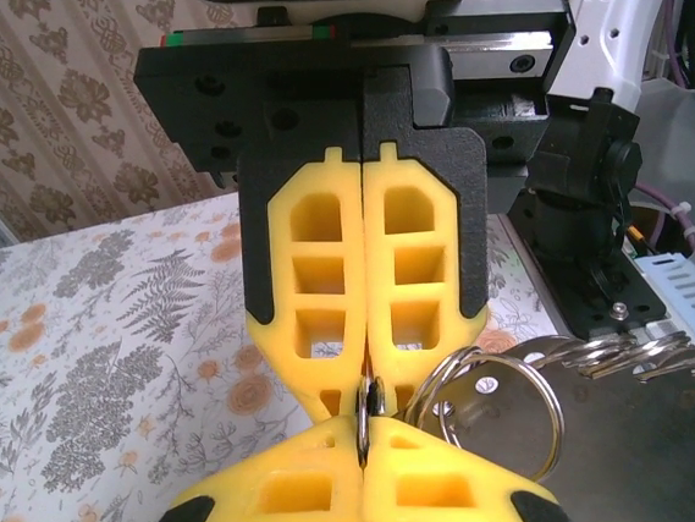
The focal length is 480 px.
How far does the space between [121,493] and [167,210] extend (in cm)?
41.3

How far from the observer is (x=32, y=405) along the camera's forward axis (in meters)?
0.446

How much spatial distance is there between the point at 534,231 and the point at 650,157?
8.09 inches

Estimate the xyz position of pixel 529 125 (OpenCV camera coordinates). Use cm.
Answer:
(4.8, -3.6, 12.6)

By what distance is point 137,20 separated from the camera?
57.6cm

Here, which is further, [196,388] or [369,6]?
[196,388]

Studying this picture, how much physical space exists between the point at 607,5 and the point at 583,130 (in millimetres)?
79

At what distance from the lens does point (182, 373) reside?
0.433 m

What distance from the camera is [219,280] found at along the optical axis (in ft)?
1.722

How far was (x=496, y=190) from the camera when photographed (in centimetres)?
14.7

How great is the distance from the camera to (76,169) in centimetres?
70.0

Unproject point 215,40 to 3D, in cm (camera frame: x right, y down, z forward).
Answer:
(-3.0, -4.9, 10.7)

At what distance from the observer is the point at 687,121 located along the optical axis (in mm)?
546

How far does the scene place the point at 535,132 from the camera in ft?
0.423

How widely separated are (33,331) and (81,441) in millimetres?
198

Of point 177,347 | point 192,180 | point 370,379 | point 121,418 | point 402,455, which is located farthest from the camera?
point 192,180

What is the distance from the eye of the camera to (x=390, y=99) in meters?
0.101

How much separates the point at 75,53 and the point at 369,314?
66.6cm

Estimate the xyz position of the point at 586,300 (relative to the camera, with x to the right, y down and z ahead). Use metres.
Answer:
(0.192, 0.031, 0.376)

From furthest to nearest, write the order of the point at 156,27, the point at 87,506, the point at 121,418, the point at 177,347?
the point at 156,27, the point at 177,347, the point at 121,418, the point at 87,506

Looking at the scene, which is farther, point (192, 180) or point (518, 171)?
point (192, 180)

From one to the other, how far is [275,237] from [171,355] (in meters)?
0.397
